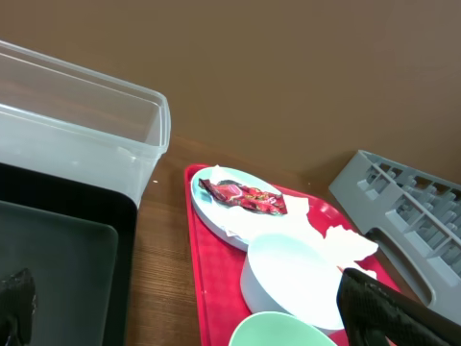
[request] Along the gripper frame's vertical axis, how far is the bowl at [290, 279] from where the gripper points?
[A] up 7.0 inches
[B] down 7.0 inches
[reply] [B] down 7.0 inches
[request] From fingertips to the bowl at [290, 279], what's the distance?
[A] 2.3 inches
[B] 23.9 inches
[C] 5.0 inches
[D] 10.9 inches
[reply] [D] 10.9 inches
